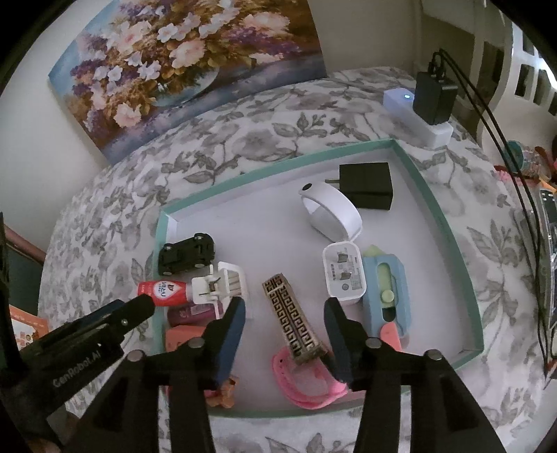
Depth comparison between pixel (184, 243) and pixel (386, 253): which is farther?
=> Pixel (184, 243)
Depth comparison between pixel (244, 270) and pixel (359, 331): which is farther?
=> Pixel (244, 270)
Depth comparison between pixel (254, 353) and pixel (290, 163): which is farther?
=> Pixel (290, 163)
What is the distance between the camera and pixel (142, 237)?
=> 11 inches
